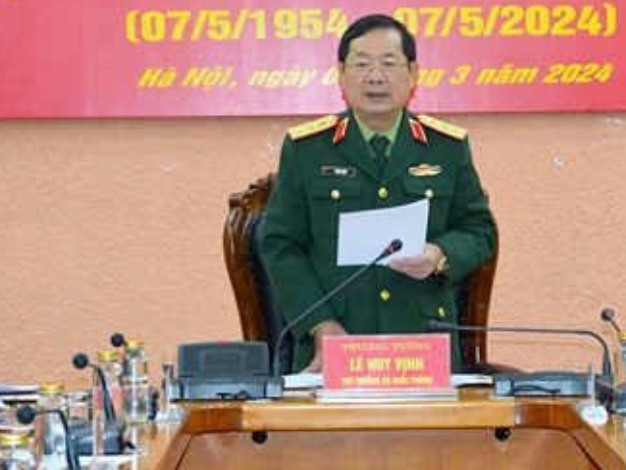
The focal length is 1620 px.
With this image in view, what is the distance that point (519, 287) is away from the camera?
178 inches

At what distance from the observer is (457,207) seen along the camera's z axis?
12.6 feet

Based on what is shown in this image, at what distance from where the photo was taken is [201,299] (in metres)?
4.56

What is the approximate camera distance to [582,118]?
448 centimetres

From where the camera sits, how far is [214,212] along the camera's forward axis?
4531mm

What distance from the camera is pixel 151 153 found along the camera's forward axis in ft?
14.8

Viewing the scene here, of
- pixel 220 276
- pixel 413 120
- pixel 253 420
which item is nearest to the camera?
pixel 253 420

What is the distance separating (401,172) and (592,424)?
1.06 m

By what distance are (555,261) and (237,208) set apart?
1.05m

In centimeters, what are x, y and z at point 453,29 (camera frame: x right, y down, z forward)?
(39, -56, 442)

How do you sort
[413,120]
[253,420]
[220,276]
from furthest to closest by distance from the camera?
1. [220,276]
2. [413,120]
3. [253,420]

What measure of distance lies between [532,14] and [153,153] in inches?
44.1

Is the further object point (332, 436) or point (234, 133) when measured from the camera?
point (234, 133)

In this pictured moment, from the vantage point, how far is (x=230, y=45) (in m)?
4.45

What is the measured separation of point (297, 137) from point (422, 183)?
0.32m

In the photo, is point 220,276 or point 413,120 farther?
point 220,276

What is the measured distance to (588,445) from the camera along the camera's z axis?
2870 mm

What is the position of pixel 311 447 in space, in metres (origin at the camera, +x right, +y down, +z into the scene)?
(0.00, 0.42, 3.23)

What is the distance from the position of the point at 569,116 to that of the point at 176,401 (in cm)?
170

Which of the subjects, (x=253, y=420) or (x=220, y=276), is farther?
(x=220, y=276)

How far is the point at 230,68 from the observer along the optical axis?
4460mm

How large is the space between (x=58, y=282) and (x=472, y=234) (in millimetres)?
1363

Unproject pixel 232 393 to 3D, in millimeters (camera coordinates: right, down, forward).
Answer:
(-162, 318, 3261)
